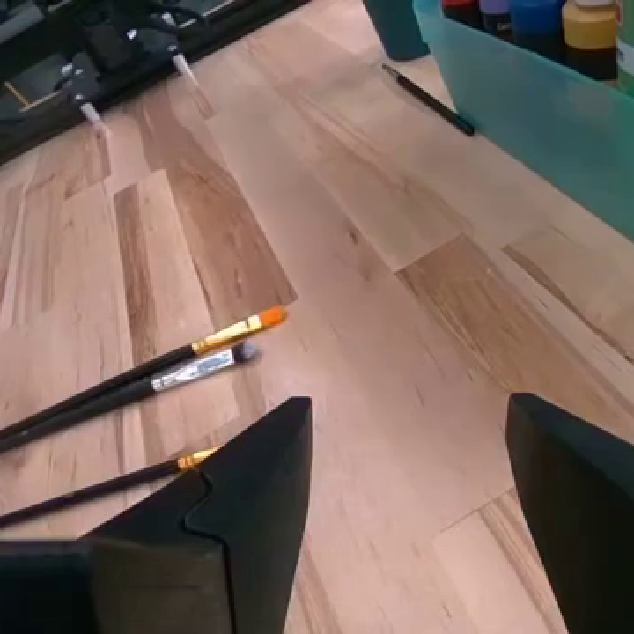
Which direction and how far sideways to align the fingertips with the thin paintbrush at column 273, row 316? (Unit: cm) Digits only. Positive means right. -5.4
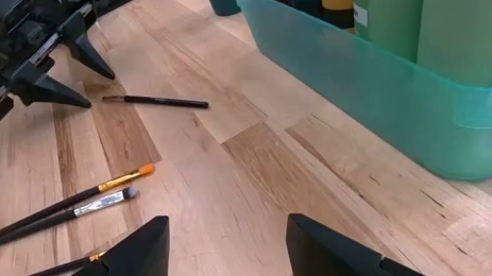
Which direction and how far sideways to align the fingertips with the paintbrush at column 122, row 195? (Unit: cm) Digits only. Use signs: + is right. -7.0
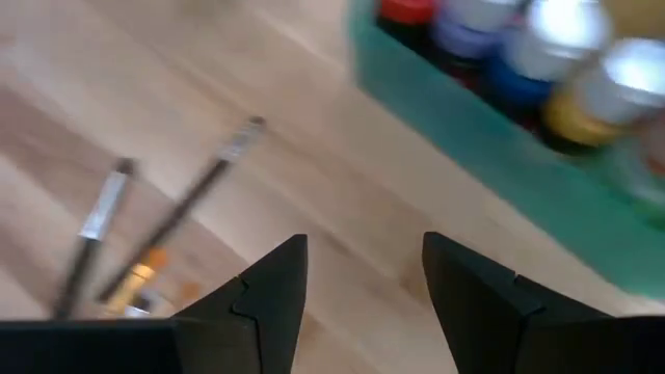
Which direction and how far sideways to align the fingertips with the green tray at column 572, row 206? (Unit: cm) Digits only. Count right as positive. 10.8
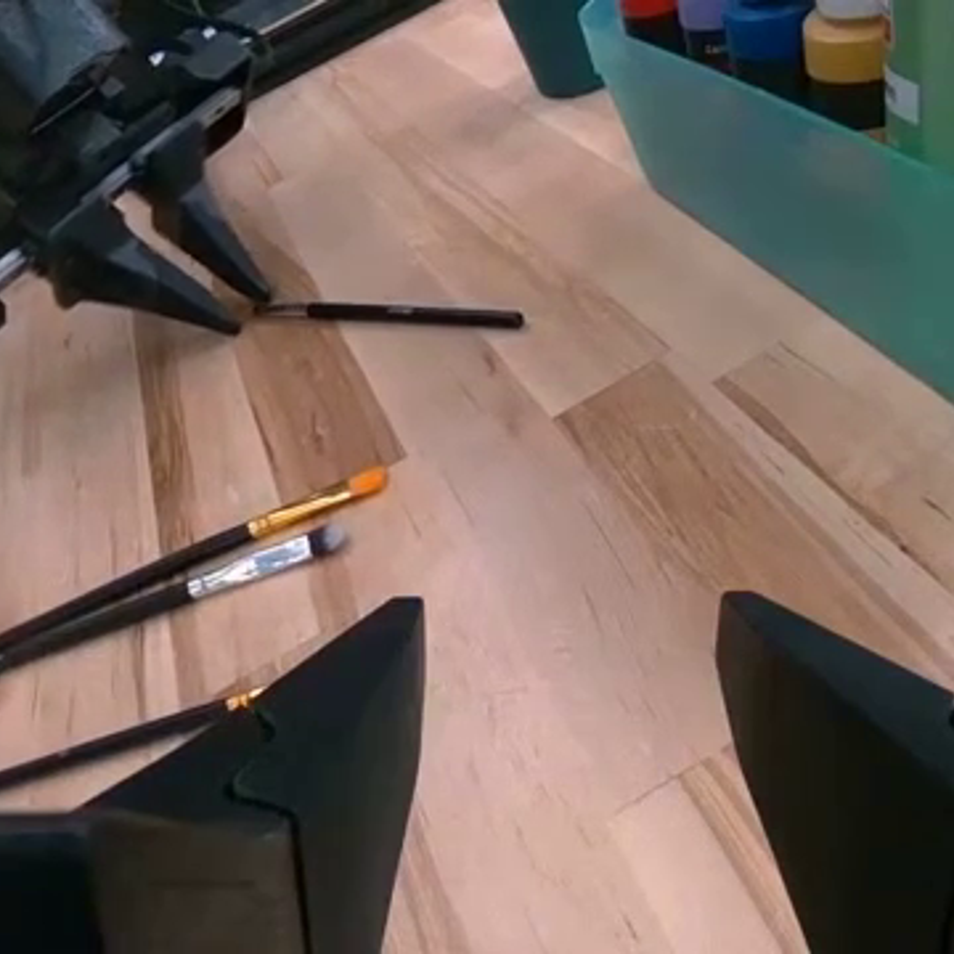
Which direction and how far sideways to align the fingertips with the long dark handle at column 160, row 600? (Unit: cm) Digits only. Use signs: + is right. -11.8
